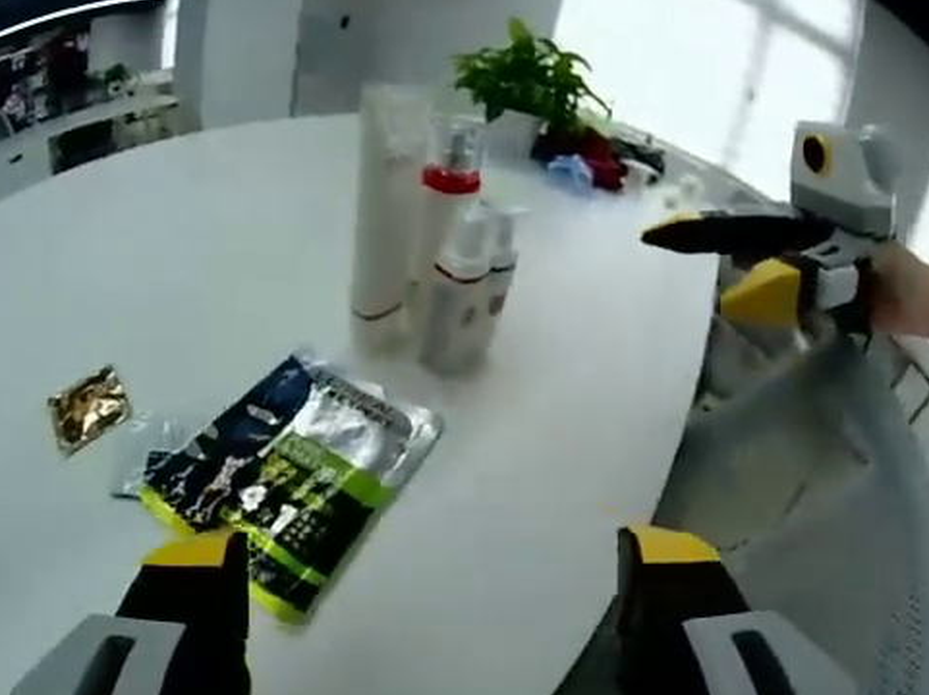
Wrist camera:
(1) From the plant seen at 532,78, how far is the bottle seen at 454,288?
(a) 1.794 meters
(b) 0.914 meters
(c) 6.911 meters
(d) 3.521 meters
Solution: b
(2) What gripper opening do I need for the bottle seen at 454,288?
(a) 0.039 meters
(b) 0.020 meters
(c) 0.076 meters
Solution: a
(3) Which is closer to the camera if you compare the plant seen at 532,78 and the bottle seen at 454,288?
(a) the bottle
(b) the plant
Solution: a
